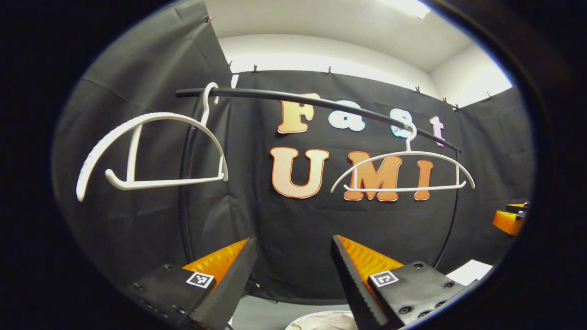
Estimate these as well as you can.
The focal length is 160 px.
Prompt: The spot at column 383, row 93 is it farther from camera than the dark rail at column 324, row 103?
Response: yes

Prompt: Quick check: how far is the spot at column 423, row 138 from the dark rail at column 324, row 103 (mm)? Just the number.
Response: 1041

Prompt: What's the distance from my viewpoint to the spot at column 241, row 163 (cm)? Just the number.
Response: 99.8

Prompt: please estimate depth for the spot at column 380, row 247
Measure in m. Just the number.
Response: 0.818

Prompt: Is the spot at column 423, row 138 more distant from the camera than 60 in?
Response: no

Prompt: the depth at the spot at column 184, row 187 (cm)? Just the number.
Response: 19.0

